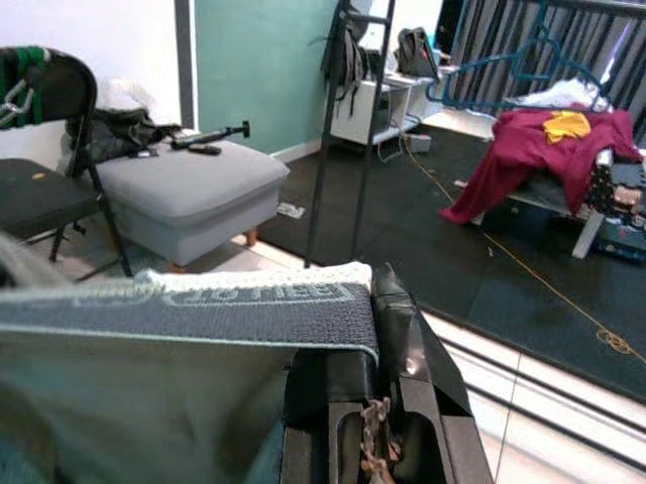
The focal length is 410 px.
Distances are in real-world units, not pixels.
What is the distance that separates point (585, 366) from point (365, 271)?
135.6cm

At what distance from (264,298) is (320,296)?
11 mm

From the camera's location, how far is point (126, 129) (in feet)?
4.00

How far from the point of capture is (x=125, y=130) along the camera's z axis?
1217 mm

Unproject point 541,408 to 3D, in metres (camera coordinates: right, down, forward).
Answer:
(0.552, 0.431, 1.031)

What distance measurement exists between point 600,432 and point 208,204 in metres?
1.14

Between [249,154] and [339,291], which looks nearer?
[339,291]

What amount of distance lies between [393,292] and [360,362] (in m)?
0.02

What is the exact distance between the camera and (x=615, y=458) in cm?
93.9

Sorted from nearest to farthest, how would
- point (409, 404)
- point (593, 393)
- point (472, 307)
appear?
point (409, 404), point (593, 393), point (472, 307)

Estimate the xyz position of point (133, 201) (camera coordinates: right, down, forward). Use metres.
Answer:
(-0.506, -0.100, 1.090)

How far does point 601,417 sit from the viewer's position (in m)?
1.03

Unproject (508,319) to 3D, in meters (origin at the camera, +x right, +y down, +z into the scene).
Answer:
(0.595, 0.259, 1.314)

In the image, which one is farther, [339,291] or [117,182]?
[117,182]

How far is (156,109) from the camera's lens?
4.822 feet

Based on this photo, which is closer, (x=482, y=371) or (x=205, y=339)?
(x=205, y=339)

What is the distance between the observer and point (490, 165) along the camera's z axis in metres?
1.64

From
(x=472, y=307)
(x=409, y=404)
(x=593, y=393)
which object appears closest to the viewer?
(x=409, y=404)

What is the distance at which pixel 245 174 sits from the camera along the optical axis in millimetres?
1246

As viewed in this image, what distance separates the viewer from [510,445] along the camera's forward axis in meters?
0.94

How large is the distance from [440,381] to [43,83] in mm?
1013

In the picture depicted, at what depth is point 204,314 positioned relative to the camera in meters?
0.08
